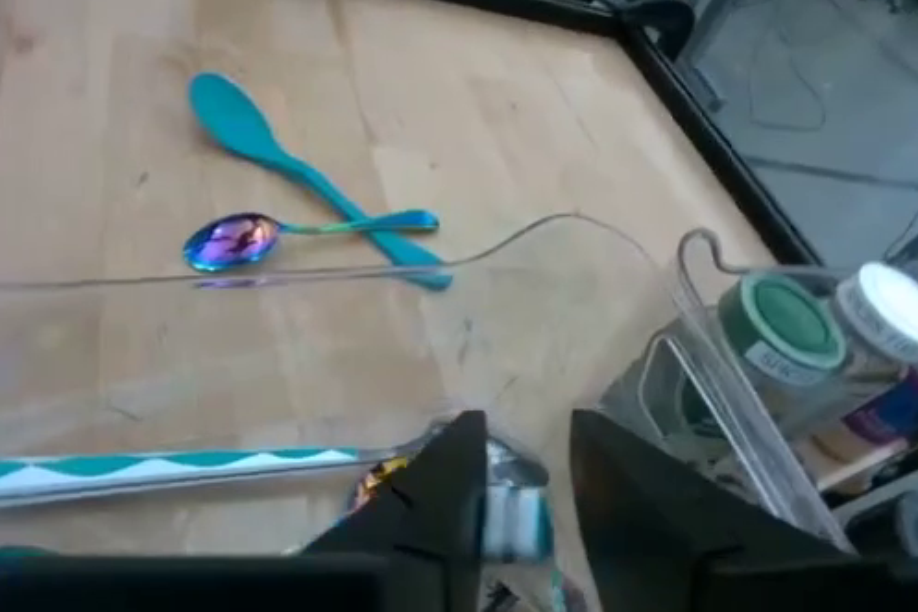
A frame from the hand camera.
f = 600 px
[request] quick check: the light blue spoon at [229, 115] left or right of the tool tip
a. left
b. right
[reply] a
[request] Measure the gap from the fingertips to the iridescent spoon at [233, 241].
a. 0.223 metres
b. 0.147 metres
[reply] a
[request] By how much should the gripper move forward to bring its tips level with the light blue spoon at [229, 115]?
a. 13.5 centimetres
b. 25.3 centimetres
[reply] b
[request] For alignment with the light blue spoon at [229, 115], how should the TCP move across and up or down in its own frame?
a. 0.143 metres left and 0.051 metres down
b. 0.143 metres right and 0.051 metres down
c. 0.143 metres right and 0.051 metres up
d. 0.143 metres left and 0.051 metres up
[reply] d
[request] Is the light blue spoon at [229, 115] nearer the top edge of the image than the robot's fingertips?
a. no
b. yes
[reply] b
